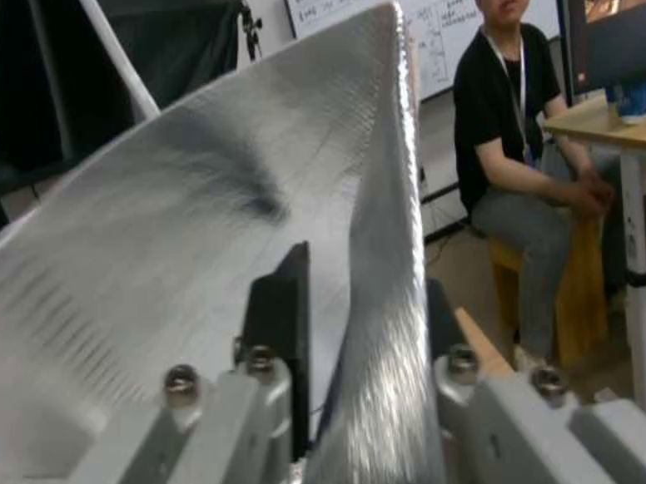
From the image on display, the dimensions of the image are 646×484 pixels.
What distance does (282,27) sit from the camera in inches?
91.36

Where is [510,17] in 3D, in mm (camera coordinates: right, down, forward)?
(667, -602, 1484)

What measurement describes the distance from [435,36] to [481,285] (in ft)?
3.578

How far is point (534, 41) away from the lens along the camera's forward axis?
1.616 m

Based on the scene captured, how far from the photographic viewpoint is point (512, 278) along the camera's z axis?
179.7 cm

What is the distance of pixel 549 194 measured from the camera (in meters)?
1.404

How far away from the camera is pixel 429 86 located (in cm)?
242.2

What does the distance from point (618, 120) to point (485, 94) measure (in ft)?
1.732

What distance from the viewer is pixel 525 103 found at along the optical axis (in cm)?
157.1

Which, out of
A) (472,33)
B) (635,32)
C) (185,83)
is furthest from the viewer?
(472,33)

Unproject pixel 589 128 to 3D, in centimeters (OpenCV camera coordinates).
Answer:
(68.0, -21.7, 106.5)

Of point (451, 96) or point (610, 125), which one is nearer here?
point (610, 125)

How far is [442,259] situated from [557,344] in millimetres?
1103

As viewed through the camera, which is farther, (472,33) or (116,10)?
(472,33)

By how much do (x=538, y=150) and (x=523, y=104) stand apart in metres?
0.147

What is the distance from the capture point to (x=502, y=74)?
1524 millimetres

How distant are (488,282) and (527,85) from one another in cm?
92.2

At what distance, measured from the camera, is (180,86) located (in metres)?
1.085

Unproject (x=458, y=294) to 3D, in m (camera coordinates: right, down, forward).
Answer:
(0.742, 0.221, 2.260)

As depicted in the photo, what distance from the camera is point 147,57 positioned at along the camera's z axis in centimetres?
99.3

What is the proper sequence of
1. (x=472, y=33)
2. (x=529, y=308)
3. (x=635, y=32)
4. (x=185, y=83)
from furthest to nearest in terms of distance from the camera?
1. (x=472, y=33)
2. (x=529, y=308)
3. (x=185, y=83)
4. (x=635, y=32)

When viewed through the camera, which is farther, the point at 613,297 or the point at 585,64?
the point at 613,297

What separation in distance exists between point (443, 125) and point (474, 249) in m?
0.647
